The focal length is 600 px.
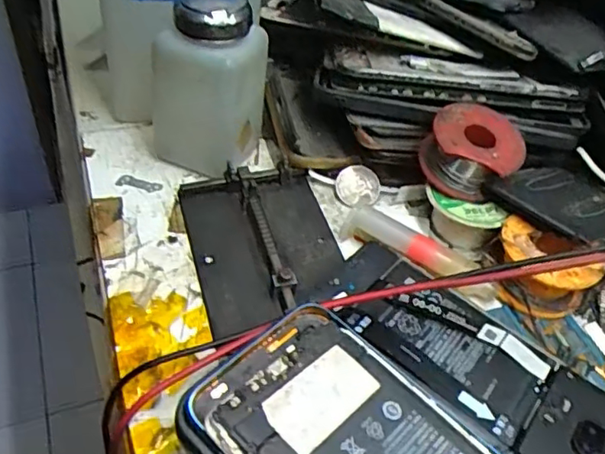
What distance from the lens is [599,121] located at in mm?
355

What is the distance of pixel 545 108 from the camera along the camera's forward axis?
0.359 meters

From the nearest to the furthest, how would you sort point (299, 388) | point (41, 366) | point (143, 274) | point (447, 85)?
point (299, 388) → point (143, 274) → point (447, 85) → point (41, 366)

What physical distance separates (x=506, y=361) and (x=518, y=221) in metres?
0.079

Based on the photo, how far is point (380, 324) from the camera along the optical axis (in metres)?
0.281

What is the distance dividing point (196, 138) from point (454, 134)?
0.496 feet

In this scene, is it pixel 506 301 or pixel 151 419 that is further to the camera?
pixel 506 301

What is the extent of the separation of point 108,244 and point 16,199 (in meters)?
1.528

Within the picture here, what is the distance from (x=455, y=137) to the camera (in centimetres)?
32.6

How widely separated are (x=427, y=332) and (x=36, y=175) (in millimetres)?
1614

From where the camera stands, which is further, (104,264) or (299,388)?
(104,264)

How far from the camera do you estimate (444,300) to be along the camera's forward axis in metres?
0.297

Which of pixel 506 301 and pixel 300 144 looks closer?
pixel 506 301

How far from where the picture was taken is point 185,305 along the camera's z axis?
11.85 inches

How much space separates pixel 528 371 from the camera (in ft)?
0.910

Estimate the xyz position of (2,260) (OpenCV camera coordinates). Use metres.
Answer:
(-0.789, 0.087, 1.570)

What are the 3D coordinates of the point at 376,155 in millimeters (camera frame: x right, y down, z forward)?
(46, -44, 365)

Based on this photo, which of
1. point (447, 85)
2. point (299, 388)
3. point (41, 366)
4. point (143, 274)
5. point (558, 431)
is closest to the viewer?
point (299, 388)

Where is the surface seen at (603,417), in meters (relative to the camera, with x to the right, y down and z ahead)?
(0.135, 0.085, 0.267)

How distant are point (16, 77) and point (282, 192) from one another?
4.621 ft

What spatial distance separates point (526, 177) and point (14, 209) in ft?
5.298

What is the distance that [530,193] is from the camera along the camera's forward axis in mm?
330

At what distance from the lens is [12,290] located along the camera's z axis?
1.567 metres
